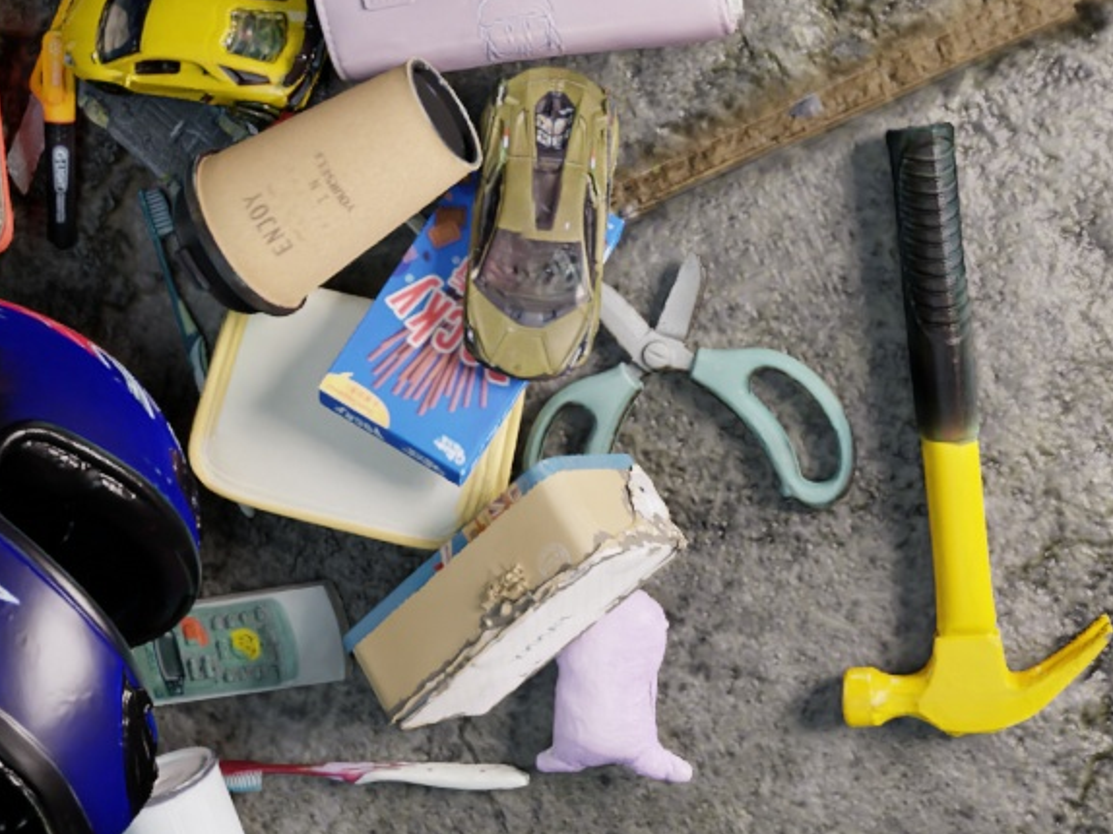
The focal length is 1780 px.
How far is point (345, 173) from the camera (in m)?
0.822
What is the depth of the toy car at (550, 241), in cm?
86.3
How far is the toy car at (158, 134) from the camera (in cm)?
95.2
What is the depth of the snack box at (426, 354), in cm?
88.6
